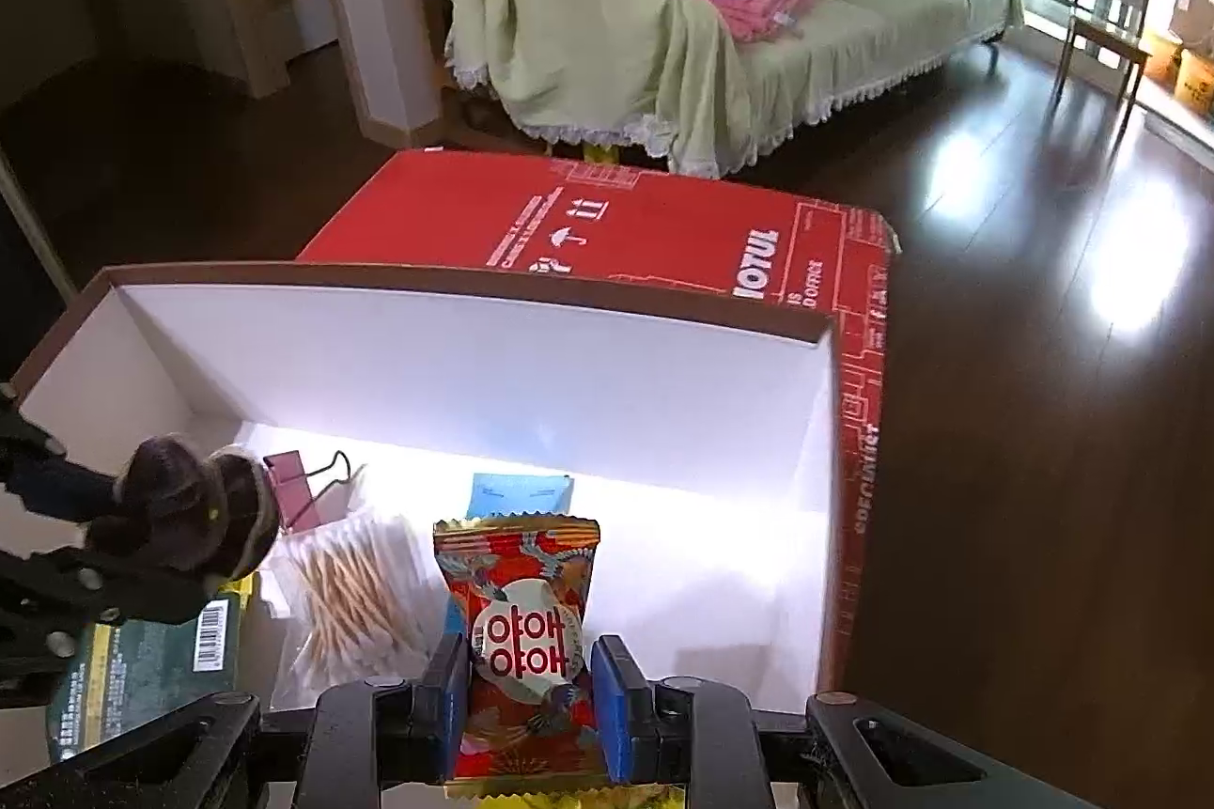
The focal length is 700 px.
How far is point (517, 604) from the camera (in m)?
0.14
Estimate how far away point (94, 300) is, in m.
0.30
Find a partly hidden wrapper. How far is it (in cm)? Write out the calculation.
Location: (515, 573)
Edge pixels: (515, 516), (526, 791)
Apparent size = √((526 − 515)² + (791 − 516)²) = 275 px
Actual size ≈ 5.8 cm
Distance from the camera = focal length × actual size ÷ apparent size = 700 × 5.8 ÷ 275 = 14.8 cm
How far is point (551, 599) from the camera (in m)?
0.14
